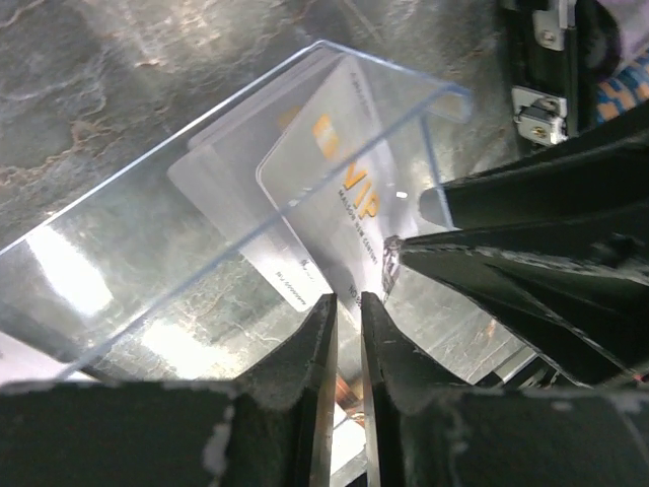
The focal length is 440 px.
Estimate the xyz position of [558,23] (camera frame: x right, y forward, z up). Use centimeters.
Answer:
(7.7, 14.0, 7.3)

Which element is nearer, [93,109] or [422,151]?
[93,109]

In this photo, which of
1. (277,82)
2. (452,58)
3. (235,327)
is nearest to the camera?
(277,82)

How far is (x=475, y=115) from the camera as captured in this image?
194 mm

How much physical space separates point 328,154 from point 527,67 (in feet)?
0.29

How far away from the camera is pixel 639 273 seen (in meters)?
0.09

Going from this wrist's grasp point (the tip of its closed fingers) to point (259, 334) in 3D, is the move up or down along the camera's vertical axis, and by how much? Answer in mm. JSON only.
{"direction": "down", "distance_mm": 23}

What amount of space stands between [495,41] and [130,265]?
16.6 centimetres

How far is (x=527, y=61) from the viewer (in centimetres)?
16.4

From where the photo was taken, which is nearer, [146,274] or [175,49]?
[175,49]

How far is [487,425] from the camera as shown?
0.03 meters

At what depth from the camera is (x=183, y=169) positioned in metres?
0.15

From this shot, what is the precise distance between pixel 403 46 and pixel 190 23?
75 mm

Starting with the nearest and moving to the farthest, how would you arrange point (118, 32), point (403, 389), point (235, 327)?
point (403, 389) < point (118, 32) < point (235, 327)

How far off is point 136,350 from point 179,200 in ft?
0.22

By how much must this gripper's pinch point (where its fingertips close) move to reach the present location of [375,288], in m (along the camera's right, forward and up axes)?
(0.011, 0.015, 0.002)

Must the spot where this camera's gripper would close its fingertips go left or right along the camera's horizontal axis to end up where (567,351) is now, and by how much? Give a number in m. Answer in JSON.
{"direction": "right", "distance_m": 0.072}

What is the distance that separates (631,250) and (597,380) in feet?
0.20

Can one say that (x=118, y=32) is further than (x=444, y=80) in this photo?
No

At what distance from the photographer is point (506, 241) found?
0.12 metres

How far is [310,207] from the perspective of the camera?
14.4 centimetres

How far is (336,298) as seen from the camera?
0.14 metres

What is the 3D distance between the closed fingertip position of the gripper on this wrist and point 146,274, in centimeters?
7.3

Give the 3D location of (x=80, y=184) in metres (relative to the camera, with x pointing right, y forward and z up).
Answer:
(-0.072, 0.134, 0.017)

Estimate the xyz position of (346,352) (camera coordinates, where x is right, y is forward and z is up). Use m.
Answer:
(0.013, 0.244, -0.061)

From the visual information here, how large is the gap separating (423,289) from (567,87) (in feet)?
0.43

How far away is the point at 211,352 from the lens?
0.645 feet
